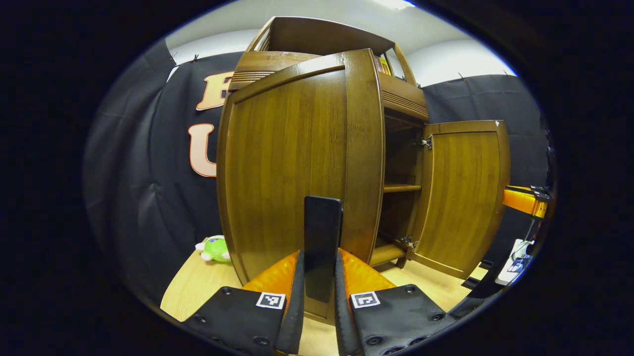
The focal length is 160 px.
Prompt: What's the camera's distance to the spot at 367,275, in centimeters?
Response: 8.4 centimeters

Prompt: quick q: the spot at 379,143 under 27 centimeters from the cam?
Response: yes

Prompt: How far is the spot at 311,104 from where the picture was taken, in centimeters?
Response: 16.0 centimeters

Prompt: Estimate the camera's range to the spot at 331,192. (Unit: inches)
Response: 6.1 inches

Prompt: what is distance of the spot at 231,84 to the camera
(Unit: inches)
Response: 9.1 inches

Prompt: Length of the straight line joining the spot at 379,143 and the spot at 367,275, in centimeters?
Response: 11.6 centimeters

